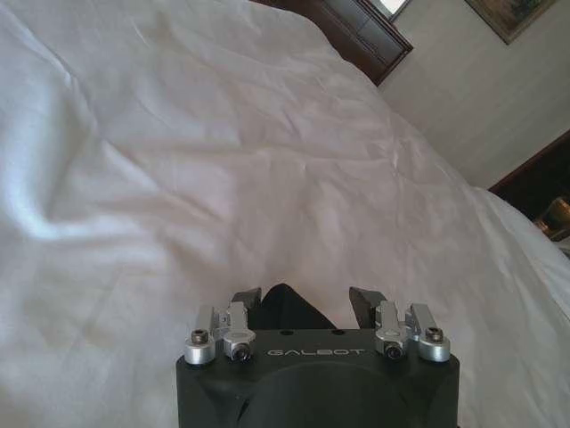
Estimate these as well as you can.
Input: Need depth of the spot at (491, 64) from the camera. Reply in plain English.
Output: Roughly 9.7 feet.
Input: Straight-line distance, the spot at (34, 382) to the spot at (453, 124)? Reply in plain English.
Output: About 11.9 feet.
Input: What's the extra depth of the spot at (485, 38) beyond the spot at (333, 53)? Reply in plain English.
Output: I'd say 5.3 feet.
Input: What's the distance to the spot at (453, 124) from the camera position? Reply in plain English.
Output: Around 10.6 feet.
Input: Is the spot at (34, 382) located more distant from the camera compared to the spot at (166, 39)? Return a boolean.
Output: false
